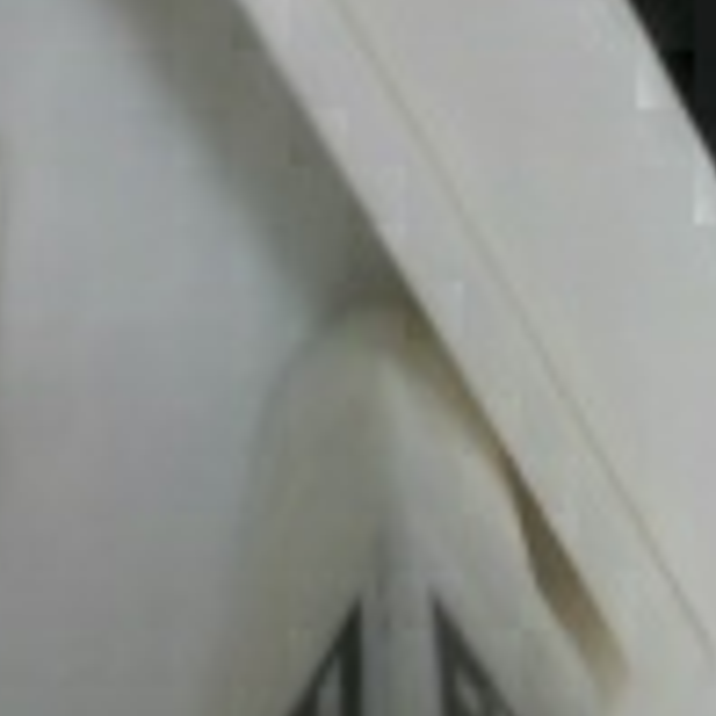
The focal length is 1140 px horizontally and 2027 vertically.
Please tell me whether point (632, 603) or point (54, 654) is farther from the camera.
Point (54, 654)
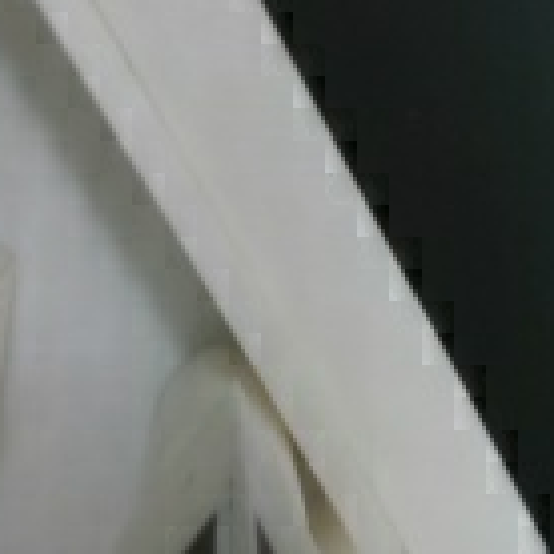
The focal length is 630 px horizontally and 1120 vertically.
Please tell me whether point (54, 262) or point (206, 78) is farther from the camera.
Point (54, 262)
